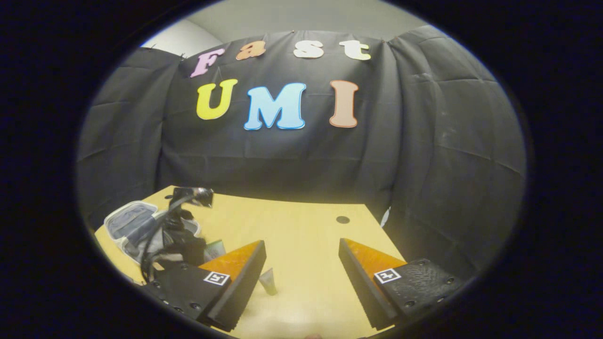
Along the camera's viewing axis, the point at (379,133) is 66.0 cm out.
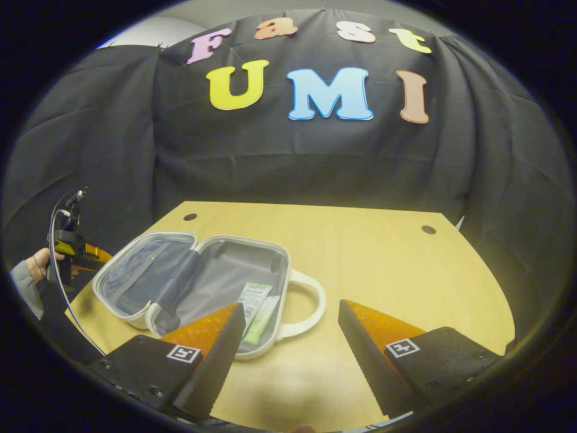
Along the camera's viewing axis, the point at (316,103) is 64.6 cm out.
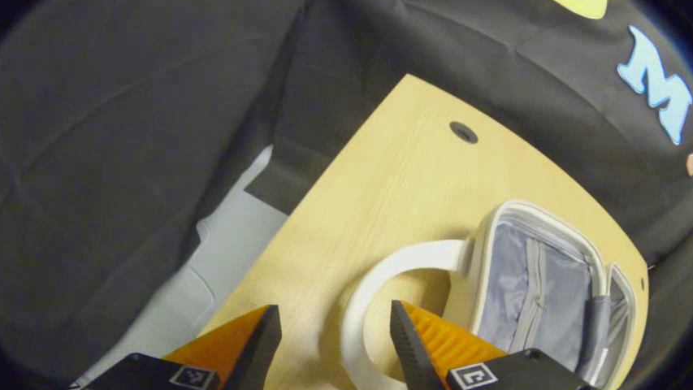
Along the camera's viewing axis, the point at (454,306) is 17.0 cm out.
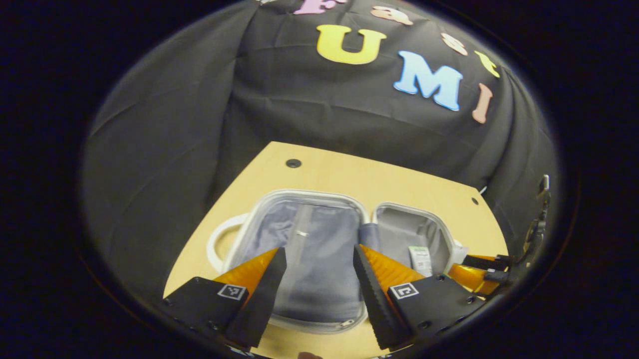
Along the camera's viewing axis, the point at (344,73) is 60.5 cm out.
